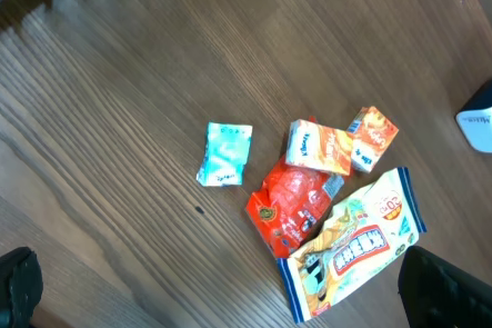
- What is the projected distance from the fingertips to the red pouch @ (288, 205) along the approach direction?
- 28.1 centimetres
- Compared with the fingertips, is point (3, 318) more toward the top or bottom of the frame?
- Bottom
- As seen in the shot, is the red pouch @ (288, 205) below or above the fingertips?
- Above
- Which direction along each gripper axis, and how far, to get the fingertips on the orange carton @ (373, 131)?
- Right by 19.9 centimetres / down by 12.5 centimetres / forward by 35.5 centimetres
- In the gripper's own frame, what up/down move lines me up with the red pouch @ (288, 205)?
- Down by 18.7 centimetres
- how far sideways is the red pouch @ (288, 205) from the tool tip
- Right by 8.1 centimetres
